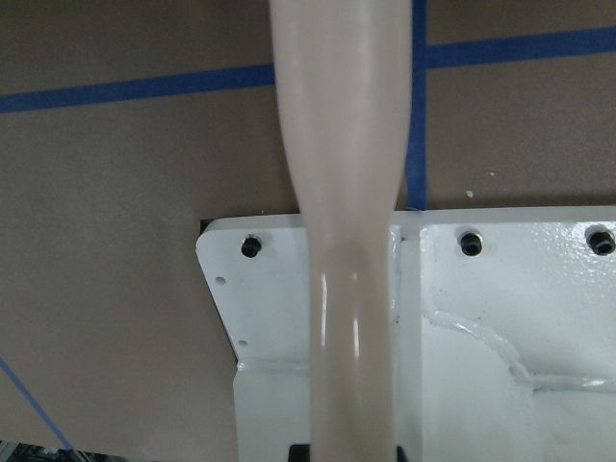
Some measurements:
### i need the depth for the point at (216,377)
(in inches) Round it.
15

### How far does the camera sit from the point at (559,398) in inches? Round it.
11

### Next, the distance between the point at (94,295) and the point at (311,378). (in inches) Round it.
10

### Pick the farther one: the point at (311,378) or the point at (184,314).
point at (184,314)

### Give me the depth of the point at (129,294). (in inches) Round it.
13

